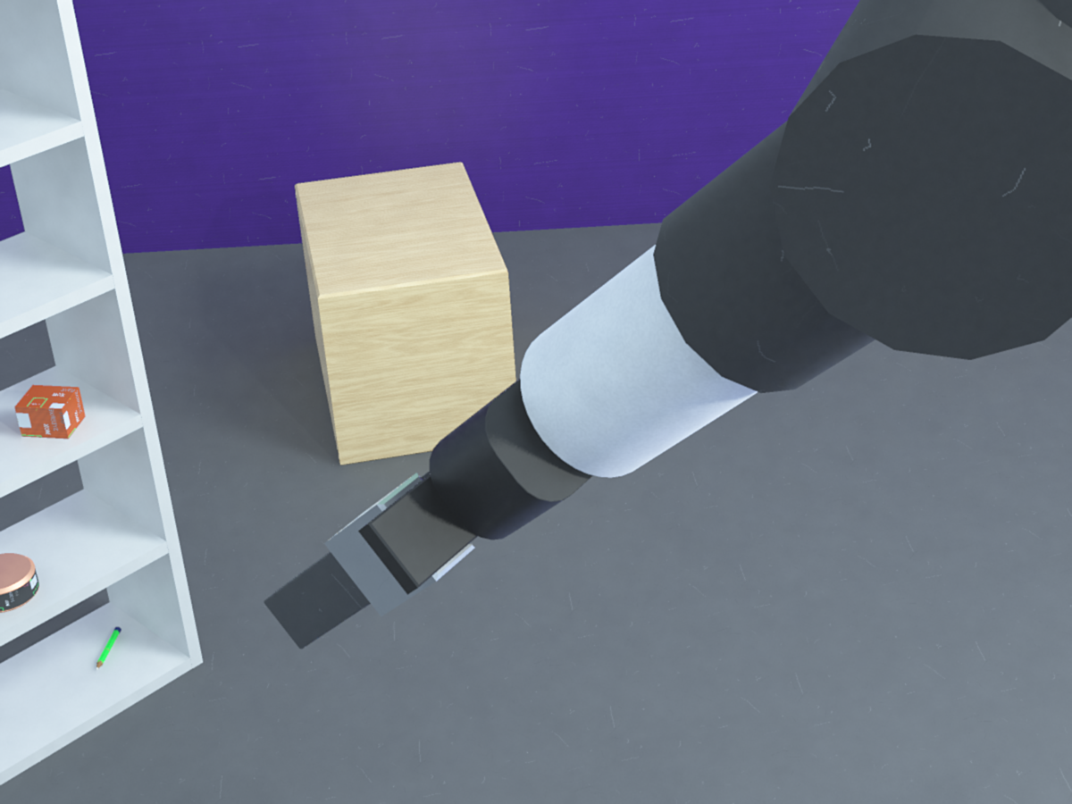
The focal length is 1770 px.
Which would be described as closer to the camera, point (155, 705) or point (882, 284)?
point (882, 284)

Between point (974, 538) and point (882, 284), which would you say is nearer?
point (882, 284)

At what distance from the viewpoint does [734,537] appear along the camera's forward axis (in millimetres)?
2575

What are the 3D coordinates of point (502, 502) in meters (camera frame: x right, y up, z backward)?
(-0.008, -0.024, -0.421)

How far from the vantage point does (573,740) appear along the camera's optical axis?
222.5 cm

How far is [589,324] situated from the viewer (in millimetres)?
403

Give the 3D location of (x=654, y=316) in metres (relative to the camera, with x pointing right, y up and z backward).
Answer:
(0.026, 0.018, -0.383)

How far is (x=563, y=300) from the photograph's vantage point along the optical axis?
323.4 centimetres

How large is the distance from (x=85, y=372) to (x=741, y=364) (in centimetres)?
197.1

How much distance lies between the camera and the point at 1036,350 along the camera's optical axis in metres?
2.983

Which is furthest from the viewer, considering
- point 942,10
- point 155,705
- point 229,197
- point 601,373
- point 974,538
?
point 229,197

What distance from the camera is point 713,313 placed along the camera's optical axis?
0.366 meters

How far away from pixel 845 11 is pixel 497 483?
9.857ft

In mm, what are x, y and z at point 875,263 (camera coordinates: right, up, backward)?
(62, 25, -322)

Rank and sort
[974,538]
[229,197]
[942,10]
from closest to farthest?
[942,10] → [974,538] → [229,197]

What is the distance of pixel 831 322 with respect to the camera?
0.356 metres

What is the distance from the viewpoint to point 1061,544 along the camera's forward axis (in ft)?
8.254

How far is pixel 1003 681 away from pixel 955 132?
2.079 m

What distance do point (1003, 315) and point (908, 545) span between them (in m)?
2.272

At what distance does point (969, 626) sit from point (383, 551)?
6.771 feet

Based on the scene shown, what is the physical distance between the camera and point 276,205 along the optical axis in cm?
345.9

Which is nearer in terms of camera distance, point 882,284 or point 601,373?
point 882,284

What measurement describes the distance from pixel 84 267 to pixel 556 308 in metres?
1.248
